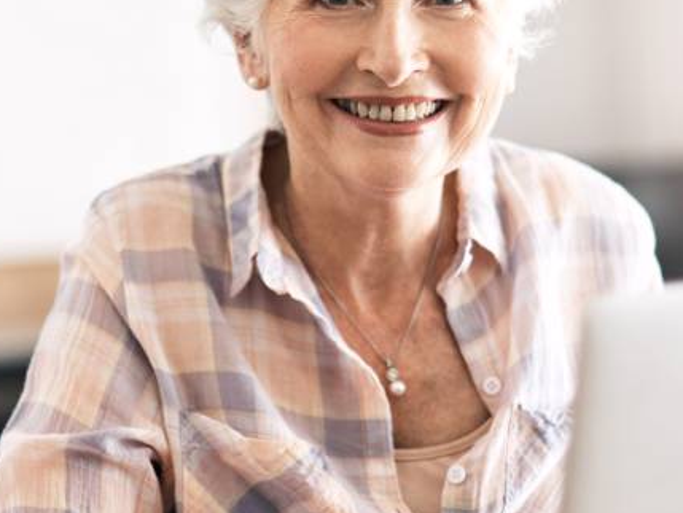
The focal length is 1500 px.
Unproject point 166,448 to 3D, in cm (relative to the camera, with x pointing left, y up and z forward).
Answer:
(13, -14, 111)

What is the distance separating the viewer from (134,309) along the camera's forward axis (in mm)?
1124

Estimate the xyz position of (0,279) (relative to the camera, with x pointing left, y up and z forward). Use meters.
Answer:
(0.98, -0.07, 4.26)

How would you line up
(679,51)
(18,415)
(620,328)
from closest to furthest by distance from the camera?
(620,328) < (18,415) < (679,51)

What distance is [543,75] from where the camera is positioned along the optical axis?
4593 millimetres

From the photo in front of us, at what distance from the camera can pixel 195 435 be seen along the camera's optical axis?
1.12 meters

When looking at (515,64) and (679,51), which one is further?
(679,51)

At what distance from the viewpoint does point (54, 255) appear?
14.1 ft

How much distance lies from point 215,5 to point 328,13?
0.15m

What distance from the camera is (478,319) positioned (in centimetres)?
123

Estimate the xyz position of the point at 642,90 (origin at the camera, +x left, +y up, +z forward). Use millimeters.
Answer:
(-885, 491, 4504)

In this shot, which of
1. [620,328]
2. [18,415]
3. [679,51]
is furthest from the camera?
[679,51]

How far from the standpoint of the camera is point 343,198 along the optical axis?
4.07 ft

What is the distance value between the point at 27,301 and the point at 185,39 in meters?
0.89

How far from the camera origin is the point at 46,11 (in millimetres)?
4255

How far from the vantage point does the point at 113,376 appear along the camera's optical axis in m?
1.10

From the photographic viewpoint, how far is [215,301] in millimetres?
1164

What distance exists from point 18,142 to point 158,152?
0.40 meters

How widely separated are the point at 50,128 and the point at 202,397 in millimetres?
3262

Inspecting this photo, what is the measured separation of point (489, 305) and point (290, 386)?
0.19 m

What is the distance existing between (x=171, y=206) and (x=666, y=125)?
11.1ft

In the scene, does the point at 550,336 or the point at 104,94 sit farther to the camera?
the point at 104,94

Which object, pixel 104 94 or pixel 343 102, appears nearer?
pixel 343 102
